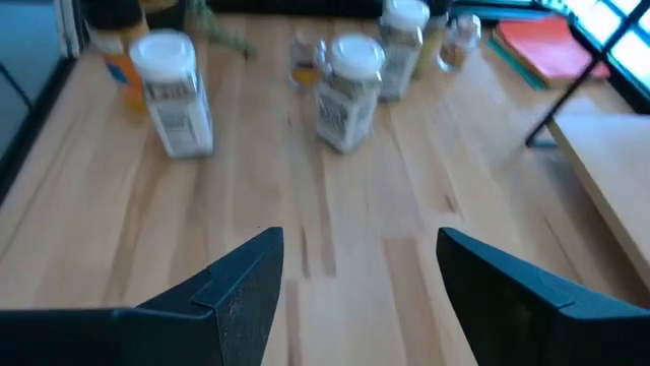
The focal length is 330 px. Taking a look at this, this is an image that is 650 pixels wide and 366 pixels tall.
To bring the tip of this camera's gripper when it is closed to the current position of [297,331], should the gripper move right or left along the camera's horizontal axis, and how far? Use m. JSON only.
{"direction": "left", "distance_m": 0.036}

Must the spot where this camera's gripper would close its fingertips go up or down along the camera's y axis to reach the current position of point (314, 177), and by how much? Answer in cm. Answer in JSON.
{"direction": "up", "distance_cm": 2.6}

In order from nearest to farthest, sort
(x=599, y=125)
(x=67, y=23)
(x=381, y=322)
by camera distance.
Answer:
(x=381, y=322) → (x=599, y=125) → (x=67, y=23)

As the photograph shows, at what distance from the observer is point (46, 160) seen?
0.301 metres

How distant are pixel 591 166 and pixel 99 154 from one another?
47.6 centimetres

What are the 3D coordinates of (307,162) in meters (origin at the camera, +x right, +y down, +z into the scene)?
(-0.024, -0.023, 0.336)

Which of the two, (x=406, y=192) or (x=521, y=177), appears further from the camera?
(x=521, y=177)

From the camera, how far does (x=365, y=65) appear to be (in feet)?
0.867

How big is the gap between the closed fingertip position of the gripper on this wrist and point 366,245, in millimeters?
187

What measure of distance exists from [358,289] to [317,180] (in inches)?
4.38

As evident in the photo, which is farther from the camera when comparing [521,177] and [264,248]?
[521,177]

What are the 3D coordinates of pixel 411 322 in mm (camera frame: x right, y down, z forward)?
(64, 108, 258)

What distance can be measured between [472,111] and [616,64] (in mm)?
273

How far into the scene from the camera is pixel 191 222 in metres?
0.284

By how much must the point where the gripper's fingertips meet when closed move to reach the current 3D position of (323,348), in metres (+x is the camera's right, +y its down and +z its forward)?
(-0.016, 0.101, 0.131)

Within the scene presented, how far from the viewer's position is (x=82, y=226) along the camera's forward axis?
270 mm

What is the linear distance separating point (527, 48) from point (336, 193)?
15.42 inches

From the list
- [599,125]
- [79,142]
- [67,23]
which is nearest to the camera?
[79,142]

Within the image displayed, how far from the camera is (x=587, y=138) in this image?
0.340 metres

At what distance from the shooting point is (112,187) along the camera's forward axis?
29.3 centimetres

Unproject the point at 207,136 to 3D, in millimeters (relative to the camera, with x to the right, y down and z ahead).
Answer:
(-115, -45, 306)

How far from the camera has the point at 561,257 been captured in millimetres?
308

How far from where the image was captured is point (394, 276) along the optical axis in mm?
278

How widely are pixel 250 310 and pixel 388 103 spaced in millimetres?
363

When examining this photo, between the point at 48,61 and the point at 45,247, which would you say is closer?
the point at 45,247

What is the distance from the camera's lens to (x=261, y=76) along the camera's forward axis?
40.4cm

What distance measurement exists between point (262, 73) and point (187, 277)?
0.260 m
